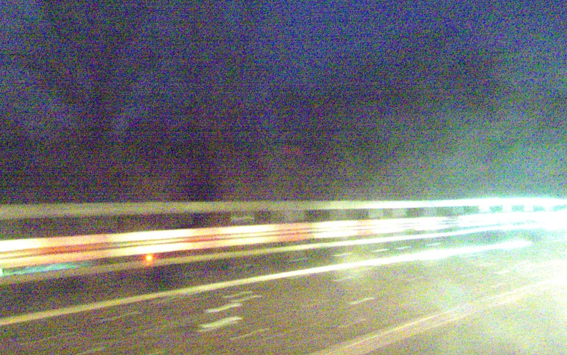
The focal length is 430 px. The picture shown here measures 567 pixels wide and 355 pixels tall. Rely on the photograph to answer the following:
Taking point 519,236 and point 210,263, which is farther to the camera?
point 210,263

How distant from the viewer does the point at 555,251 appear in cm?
1147

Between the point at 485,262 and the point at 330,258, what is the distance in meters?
3.18

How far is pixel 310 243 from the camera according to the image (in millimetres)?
8798

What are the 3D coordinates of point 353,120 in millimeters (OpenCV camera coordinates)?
(4110, -3270, 26667)

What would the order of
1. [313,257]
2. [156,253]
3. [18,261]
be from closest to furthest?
1. [18,261]
2. [156,253]
3. [313,257]

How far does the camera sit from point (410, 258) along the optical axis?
9601 mm

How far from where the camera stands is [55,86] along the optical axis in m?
14.7

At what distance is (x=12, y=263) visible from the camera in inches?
185

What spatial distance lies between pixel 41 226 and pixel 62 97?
563 inches

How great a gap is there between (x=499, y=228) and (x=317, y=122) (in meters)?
17.7

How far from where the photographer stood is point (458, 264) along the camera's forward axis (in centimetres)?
903

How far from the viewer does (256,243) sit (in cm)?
744

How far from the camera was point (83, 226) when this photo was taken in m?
5.38

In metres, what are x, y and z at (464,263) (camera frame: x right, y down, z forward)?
(3.57, 1.65, 9.17)

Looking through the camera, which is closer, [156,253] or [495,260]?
[156,253]

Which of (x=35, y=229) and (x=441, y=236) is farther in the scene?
(x=441, y=236)

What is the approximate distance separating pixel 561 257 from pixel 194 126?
27057 millimetres

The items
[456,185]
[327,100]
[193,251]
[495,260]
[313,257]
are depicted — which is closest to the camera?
[193,251]

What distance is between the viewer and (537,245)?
12.5 meters

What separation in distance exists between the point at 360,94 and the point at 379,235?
14835 millimetres

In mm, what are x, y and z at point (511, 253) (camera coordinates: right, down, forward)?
(5317, 1718, 10963)

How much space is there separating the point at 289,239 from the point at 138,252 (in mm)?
3059
